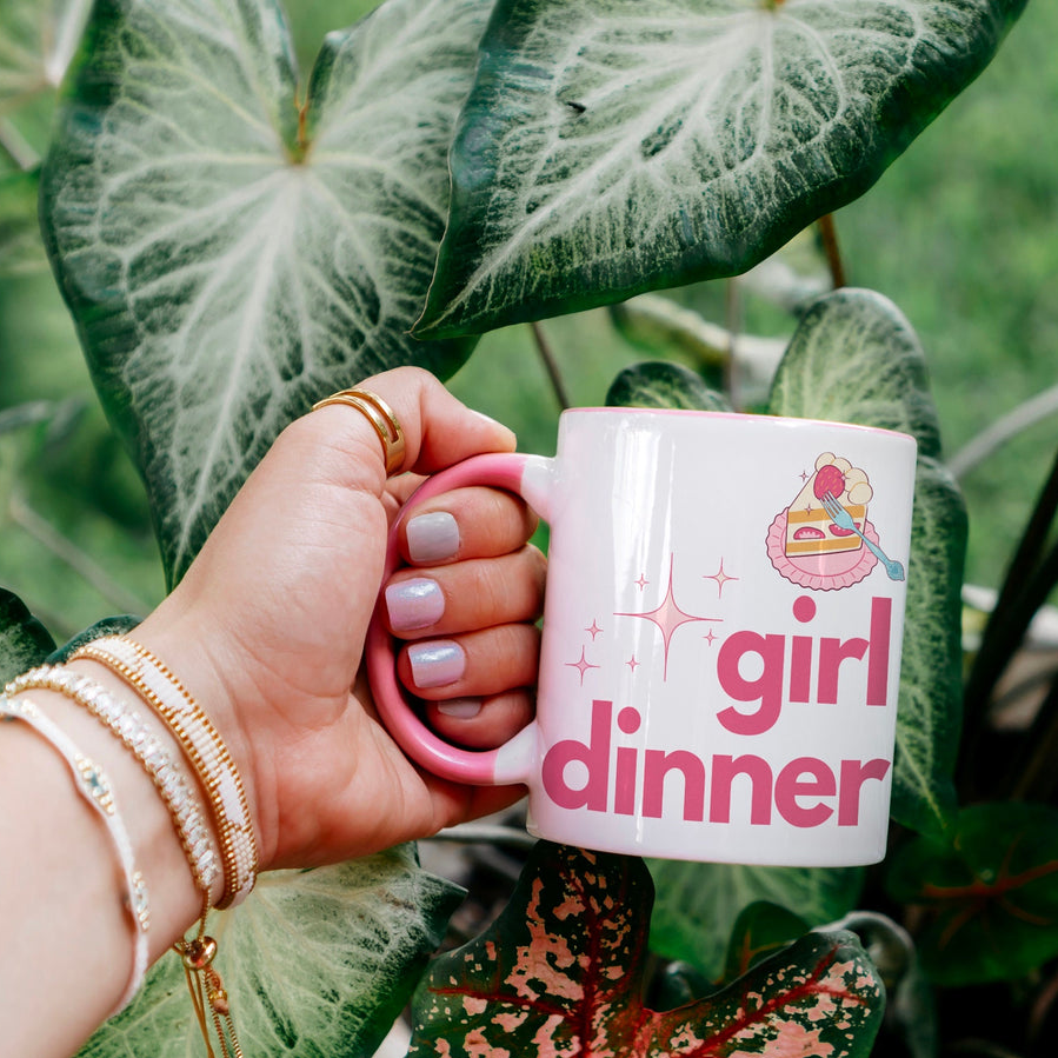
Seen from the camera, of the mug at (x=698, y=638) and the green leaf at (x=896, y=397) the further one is the green leaf.
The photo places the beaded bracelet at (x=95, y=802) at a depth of 31.6cm.
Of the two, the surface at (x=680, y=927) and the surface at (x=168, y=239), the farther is the surface at (x=680, y=927).
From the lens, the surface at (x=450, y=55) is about 35.5cm away.
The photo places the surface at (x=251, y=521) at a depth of 34.2cm.
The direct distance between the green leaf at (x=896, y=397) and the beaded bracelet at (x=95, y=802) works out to 21.2cm.
